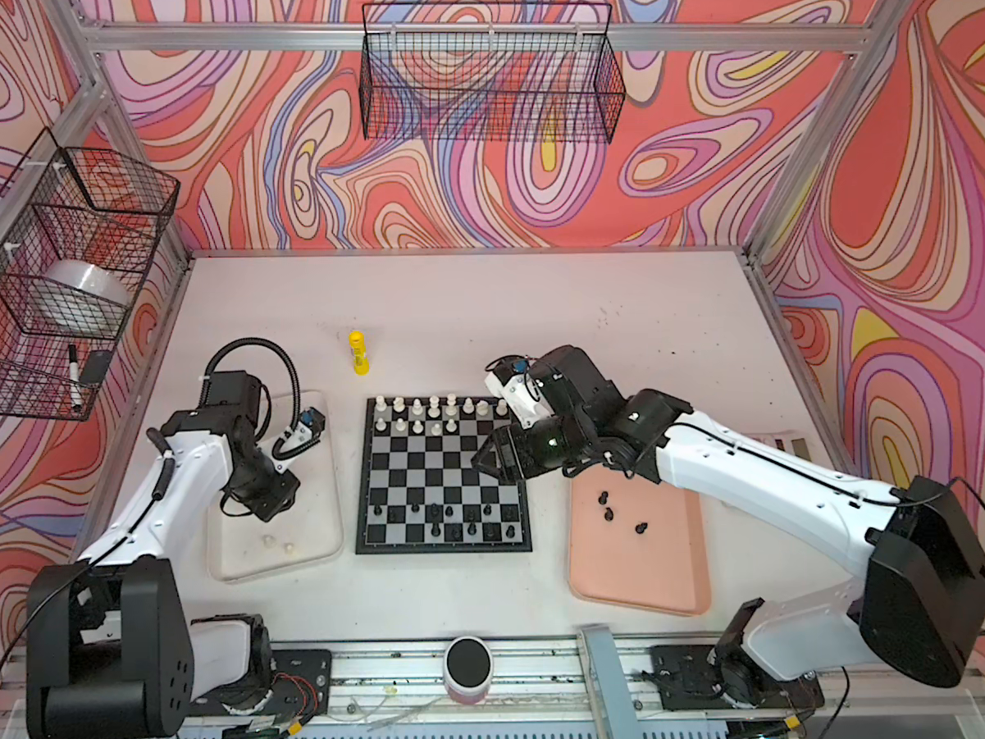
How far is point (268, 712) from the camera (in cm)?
72.5
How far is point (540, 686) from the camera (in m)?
0.762
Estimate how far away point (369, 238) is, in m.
1.251
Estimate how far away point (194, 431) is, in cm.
60.4
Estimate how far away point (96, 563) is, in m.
0.434
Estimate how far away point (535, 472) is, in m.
0.708
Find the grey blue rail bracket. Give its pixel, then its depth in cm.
(610, 700), 69.1 cm
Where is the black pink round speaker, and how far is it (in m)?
(467, 663), 0.718 m
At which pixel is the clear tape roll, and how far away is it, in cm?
(95, 285), 72.9 cm
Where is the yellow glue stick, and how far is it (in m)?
(361, 363), 1.027 m
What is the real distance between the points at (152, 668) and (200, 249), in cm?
98.0
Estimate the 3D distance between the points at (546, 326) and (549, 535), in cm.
38.8
